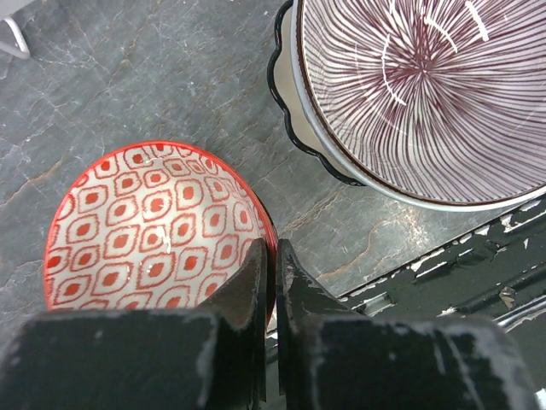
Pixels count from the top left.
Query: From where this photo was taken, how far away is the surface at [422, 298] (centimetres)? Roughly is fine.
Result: 23 cm
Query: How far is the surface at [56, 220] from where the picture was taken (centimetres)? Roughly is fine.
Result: 17 cm
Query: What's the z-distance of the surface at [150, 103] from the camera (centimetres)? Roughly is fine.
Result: 24 cm
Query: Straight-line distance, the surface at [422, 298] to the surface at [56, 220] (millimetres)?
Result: 226 mm
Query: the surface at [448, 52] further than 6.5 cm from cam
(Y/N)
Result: Y
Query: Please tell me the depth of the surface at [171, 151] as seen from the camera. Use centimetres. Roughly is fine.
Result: 16 cm
